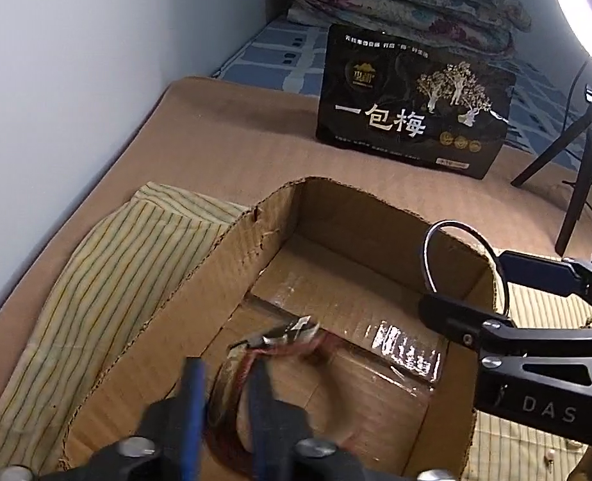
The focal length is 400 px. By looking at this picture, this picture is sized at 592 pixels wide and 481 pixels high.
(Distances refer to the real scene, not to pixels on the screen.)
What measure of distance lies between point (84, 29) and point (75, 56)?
0.031 m

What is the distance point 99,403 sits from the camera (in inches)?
6.33

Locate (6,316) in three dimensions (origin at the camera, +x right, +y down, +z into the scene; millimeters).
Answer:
(-220, 56, 238)

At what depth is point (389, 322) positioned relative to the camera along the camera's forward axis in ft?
0.924

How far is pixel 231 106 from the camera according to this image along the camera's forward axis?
51.1 cm

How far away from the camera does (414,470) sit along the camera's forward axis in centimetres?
19.7

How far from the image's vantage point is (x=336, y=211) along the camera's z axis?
30.9cm

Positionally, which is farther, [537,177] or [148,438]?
[537,177]

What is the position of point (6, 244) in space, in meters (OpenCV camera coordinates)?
(-0.237, -0.001, 0.263)

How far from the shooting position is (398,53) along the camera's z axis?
1.317 ft

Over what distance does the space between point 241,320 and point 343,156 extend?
0.865 feet

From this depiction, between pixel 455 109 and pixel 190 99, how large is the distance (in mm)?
345

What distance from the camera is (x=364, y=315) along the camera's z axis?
0.283 metres

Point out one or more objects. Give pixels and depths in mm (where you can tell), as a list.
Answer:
- open cardboard box (162, 317): 195 mm
- folded quilt (402, 1): 937 mm
- red-strapped watch (273, 371)
- black snack bag (413, 115): 437 mm

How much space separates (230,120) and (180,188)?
6.18 inches

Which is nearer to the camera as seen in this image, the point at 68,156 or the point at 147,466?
the point at 147,466

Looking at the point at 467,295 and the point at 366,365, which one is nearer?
the point at 366,365

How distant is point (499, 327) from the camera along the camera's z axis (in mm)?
140
